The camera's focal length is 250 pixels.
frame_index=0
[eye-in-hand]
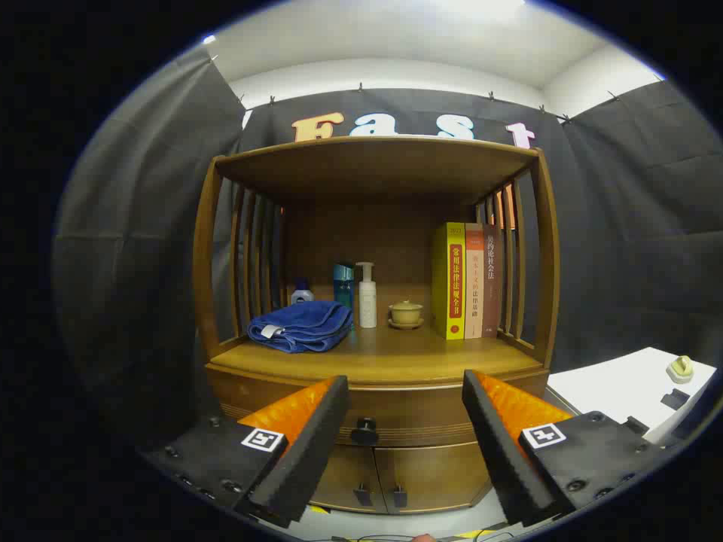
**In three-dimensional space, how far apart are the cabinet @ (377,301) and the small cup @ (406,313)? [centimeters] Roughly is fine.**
Roughly 12 cm.

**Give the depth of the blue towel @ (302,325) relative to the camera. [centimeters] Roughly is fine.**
Roughly 47 cm.

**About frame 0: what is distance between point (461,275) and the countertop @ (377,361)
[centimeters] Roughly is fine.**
Roughly 28 cm.

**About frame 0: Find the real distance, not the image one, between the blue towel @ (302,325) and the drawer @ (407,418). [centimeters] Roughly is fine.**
Roughly 28 cm.

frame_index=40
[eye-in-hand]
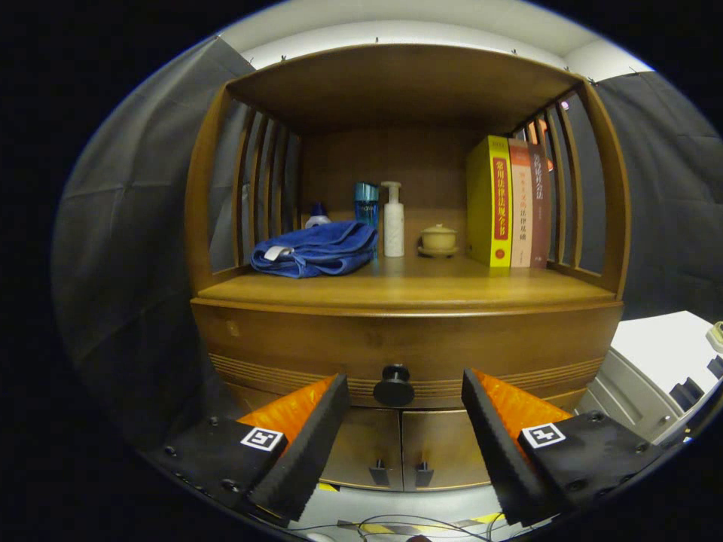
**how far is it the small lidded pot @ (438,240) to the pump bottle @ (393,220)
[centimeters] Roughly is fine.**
Roughly 12 cm.

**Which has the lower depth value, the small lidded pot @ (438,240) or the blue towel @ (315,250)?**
The blue towel.

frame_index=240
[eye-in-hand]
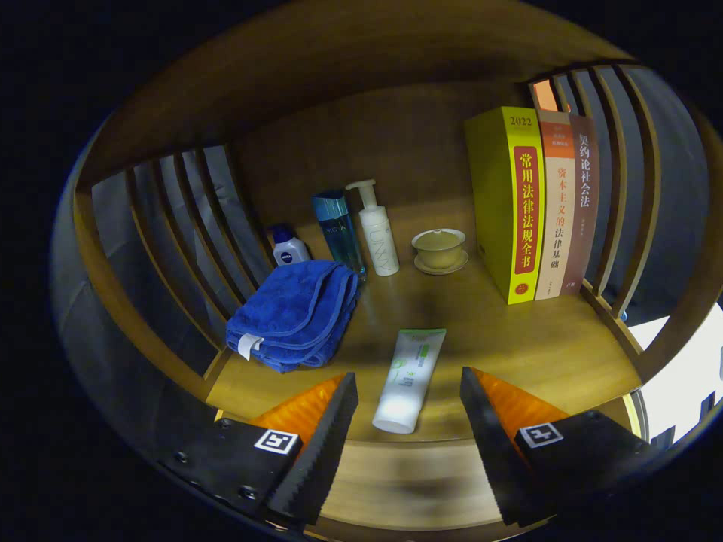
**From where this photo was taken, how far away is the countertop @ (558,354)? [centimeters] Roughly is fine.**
Roughly 19 cm.

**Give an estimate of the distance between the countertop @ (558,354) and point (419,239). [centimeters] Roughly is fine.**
Roughly 30 cm.

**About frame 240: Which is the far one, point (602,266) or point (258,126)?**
Point (258,126).

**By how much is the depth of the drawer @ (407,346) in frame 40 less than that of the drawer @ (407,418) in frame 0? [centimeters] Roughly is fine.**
6 cm.

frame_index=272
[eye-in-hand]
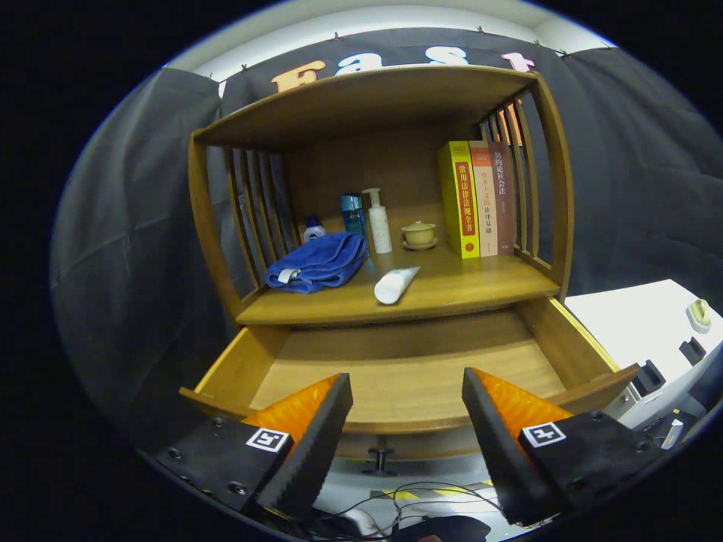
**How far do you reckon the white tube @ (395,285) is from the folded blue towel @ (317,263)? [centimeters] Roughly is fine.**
Roughly 17 cm.

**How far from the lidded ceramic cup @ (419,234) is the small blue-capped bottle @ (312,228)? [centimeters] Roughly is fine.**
Roughly 28 cm.

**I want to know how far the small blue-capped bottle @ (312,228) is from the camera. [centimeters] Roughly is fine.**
Roughly 65 cm.

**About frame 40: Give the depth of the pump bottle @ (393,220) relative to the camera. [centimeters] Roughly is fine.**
Roughly 56 cm.

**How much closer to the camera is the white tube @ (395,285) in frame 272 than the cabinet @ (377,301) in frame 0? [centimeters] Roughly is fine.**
37 cm.

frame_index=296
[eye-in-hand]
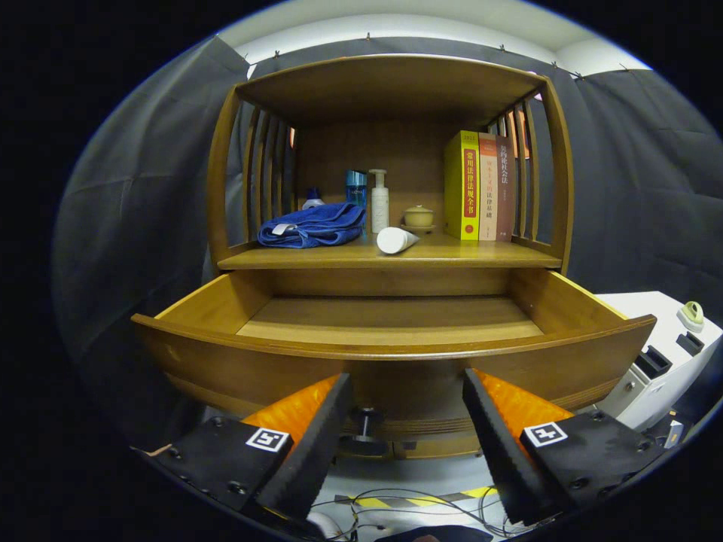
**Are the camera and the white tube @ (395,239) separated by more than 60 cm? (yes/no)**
No.

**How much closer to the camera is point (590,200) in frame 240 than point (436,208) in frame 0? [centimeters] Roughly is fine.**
51 cm.

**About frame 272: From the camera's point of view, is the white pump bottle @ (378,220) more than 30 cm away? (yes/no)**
Yes.

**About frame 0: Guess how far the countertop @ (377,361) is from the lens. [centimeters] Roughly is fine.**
Roughly 39 cm.

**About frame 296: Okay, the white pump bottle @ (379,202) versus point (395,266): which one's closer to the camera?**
Point (395,266).

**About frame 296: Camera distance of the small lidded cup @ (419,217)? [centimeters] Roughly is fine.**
Roughly 55 cm.

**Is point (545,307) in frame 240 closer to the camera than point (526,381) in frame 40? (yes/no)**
No.

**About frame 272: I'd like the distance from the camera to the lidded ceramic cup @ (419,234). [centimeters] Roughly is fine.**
Roughly 56 cm.

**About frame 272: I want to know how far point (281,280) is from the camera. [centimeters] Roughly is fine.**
Roughly 44 cm.

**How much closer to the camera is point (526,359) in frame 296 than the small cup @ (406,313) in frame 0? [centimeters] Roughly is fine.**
49 cm.

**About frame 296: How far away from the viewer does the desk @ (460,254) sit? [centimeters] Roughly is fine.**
Roughly 30 cm.

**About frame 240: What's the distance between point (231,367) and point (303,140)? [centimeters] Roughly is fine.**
Roughly 46 cm.

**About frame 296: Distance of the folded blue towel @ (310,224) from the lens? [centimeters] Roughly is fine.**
Roughly 41 cm.

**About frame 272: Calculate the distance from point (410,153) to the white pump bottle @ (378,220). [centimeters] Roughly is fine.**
Roughly 23 cm.

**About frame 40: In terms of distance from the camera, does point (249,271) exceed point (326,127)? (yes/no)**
No.

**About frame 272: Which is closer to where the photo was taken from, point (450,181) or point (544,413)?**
Point (544,413).

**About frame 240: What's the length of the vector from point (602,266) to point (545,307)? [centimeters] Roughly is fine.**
Roughly 11 cm.

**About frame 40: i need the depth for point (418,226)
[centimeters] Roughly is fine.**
Roughly 60 cm.

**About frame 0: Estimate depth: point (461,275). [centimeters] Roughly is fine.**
Roughly 51 cm.

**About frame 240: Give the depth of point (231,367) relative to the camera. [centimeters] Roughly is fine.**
Roughly 33 cm.

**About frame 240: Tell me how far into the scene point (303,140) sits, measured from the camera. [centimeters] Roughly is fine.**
Roughly 39 cm.

